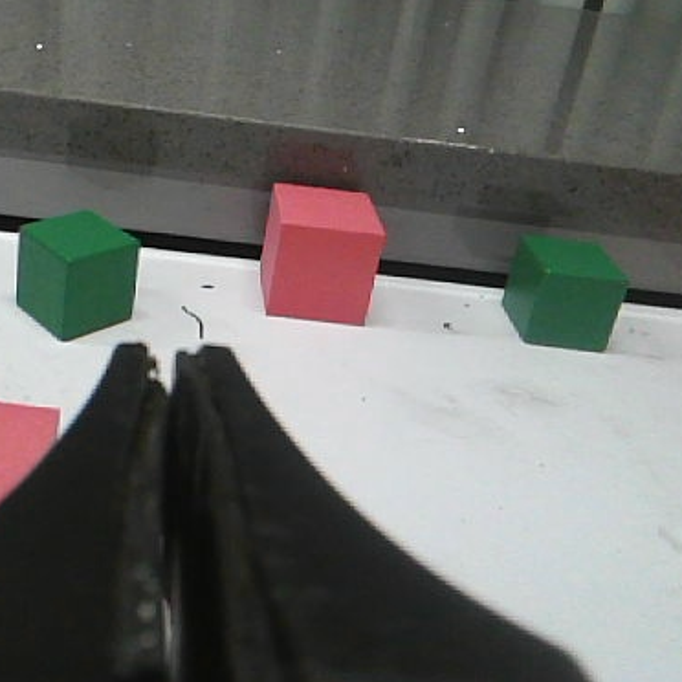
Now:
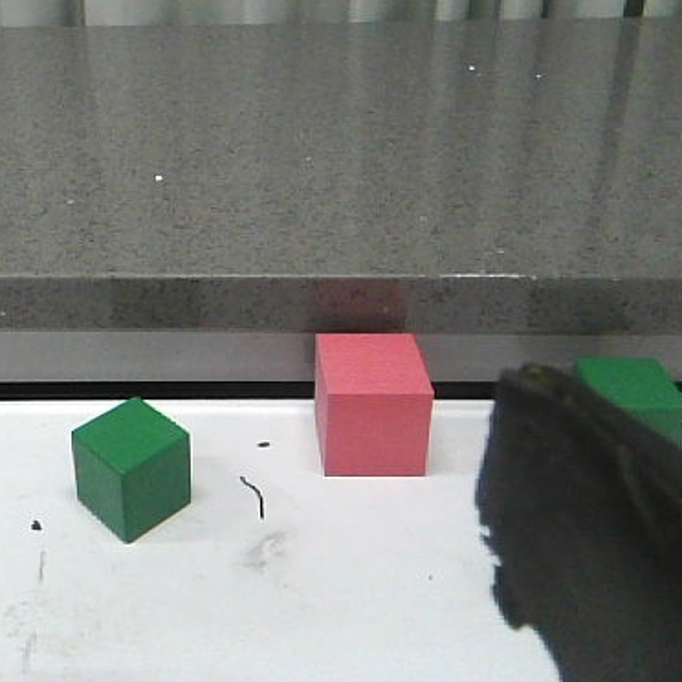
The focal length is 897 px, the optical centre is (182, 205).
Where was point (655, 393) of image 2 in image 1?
[595, 267]
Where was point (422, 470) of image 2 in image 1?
[362, 320]
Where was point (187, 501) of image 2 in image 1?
[128, 317]
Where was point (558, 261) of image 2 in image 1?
[515, 144]
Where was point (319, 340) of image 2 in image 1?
[276, 188]
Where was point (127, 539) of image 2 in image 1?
[63, 338]
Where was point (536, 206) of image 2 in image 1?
[496, 109]
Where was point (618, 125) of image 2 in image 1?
[576, 71]
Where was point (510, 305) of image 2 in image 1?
[465, 178]
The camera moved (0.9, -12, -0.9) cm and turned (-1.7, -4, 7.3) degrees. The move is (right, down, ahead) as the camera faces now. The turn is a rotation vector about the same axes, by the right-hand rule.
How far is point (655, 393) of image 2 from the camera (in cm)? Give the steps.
In image 1: (595, 267)
Lens distortion: small
With the camera's turn undone = (595, 267) rotated by (1.7, 4, -7.3) degrees = (676, 183)
Disparity in y = 183 - 393 = -210 px
Pixels from centre = 183 - 205 = -22 px
Depth = (focal length × move down - pixels from centre × move ahead) / disparity = (897 × (-12) - (-22) × (-0.9)) / (-210) = (-10764 - 19.8) / (-210) = -10783.8 / (-210) = 51.4 cm
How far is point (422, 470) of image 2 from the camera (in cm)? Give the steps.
In image 1: (362, 320)
Lens distortion: small
With the camera's turn undone = (362, 320) rotated by (1.7, 4, -7.3) degrees = (439, 267)
Disparity in y = 267 - 470 = -203 px
Pixels from centre = 267 - 205 = 62 px
Depth = (focal length × move down - pixels from centre × move ahead) / disparity = (897 × (-12) - 62 × (-0.9)) / (-203) = (-10764 - (-55.8)) / (-203) = -10708.2 / (-203) = 52.7 cm
